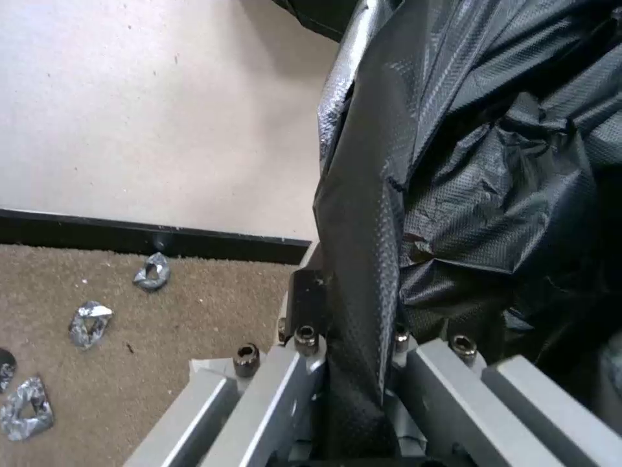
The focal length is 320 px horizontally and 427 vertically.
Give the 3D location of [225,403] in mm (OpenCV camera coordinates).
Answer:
(-23, 34, 86)

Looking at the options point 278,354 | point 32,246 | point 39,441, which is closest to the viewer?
point 278,354

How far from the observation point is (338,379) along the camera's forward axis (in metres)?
0.098

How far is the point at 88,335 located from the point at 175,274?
0.150 m

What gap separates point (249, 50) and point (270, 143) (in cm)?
11.6

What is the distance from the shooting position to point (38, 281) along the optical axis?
19.19 inches

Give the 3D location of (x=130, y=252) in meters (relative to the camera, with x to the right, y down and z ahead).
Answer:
(-0.322, 0.021, 0.563)

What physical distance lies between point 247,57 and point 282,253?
1.037 feet

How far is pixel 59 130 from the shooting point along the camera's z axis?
41.5 centimetres

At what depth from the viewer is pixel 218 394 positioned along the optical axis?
8.5 cm

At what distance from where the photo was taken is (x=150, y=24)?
1.198ft

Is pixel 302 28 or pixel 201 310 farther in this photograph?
pixel 201 310

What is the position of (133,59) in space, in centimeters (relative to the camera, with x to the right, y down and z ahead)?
(-21.6, -16.4, 38.4)

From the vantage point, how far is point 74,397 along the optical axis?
16.93 inches

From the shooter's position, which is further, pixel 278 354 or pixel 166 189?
pixel 166 189

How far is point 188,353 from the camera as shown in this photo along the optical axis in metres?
0.515

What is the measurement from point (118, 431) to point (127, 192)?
0.862ft

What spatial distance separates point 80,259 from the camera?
20.73 inches

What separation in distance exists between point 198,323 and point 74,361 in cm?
17.6

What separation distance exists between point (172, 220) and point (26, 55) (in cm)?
24.8

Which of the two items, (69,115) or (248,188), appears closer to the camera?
(69,115)

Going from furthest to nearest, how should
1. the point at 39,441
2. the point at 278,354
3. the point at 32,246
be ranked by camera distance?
the point at 32,246, the point at 39,441, the point at 278,354

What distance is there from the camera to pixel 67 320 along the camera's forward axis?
1.555ft
